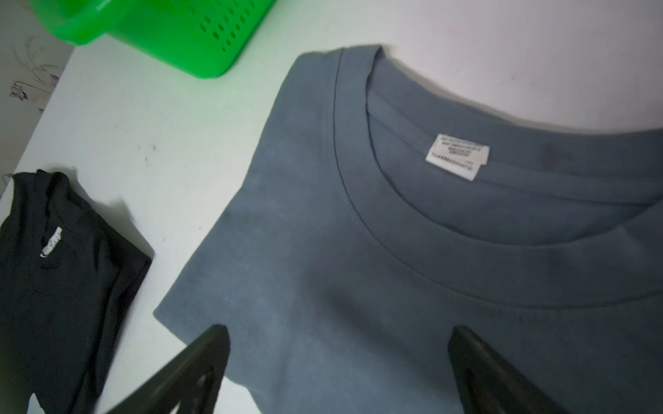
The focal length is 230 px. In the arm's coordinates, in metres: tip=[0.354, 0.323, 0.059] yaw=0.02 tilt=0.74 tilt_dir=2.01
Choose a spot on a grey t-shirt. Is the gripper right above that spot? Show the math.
Grey t-shirt: pixel (357, 250)
Going straight down, the gripper lands at: (359, 316)
Offset right in the picture ≈ -0.001 m
Offset up in the picture ≈ 0.034 m
Picture right, in the arm's axes = (cos(yaw), sin(yaw)) = (cos(0.02), sin(0.02)) = (1.000, 0.020)
Picture up, in the arm's axes = (-sin(yaw), cos(yaw)) = (-0.020, 1.000)
Move = offset right * picture right + offset up * picture up = -0.001 * (1.000, 0.020) + 0.034 * (-0.020, 1.000) = (-0.002, 0.034) m
Target = tip + move = (0.354, 0.323) + (-0.002, 0.034) = (0.352, 0.357) m
Distance to move = sqrt((-0.002)^2 + 0.034^2) = 0.034 m
Lined up (within 0.02 m)? 0.034 >= 0.02, so no
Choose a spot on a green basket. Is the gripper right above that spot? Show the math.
Green basket: pixel (194, 33)
Going straight down, the gripper lands at: (359, 316)
Offset right in the picture ≈ -0.114 m
Offset up in the picture ≈ 0.182 m
Picture right, in the arm's axes = (cos(yaw), sin(yaw)) = (cos(0.02), sin(0.02)) = (1.000, 0.020)
Picture up, in the arm's axes = (-sin(yaw), cos(yaw)) = (-0.020, 1.000)
Move = offset right * picture right + offset up * picture up = -0.114 * (1.000, 0.020) + 0.182 * (-0.020, 1.000) = (-0.118, 0.180) m
Target = tip + move = (0.354, 0.323) + (-0.118, 0.180) = (0.236, 0.503) m
Distance to move = sqrt((-0.118)^2 + 0.180^2) = 0.215 m
Lined up (within 0.02 m)? 0.215 >= 0.02, so no
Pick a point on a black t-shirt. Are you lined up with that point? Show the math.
Black t-shirt: pixel (72, 269)
Going straight down, the gripper lands at: (359, 316)
Offset right in the picture ≈ -0.290 m
Offset up in the picture ≈ 0.016 m
Picture right, in the arm's axes = (cos(yaw), sin(yaw)) = (cos(0.02), sin(0.02)) = (1.000, 0.020)
Picture up, in the arm's axes = (-sin(yaw), cos(yaw)) = (-0.020, 1.000)
Move = offset right * picture right + offset up * picture up = -0.290 * (1.000, 0.020) + 0.016 * (-0.020, 1.000) = (-0.290, 0.010) m
Target = tip + move = (0.354, 0.323) + (-0.290, 0.010) = (0.064, 0.333) m
Distance to move = sqrt((-0.290)^2 + 0.010^2) = 0.290 m
Lined up (within 0.02 m)? 0.290 >= 0.02, so no
